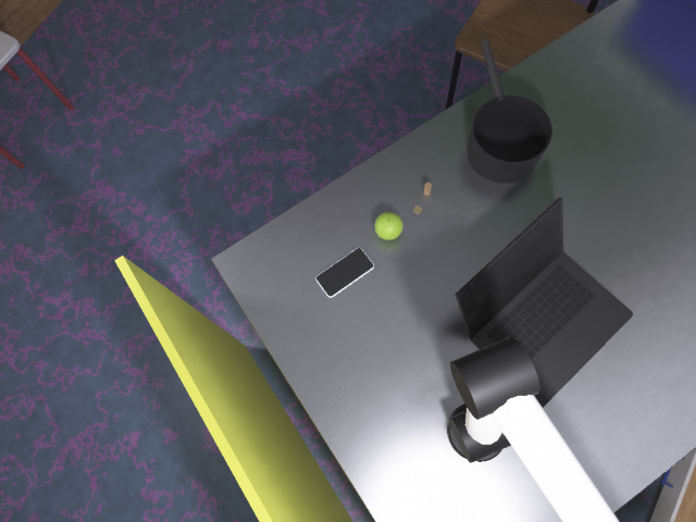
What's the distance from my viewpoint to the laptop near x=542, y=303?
Looks like 1.32 meters.

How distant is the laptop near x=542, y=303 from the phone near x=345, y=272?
~0.49 meters

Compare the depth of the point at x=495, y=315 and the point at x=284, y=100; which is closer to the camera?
That would be the point at x=495, y=315.

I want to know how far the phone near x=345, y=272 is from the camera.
Approximately 1.38 meters.

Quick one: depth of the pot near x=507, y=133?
Its depth is about 1.49 meters.

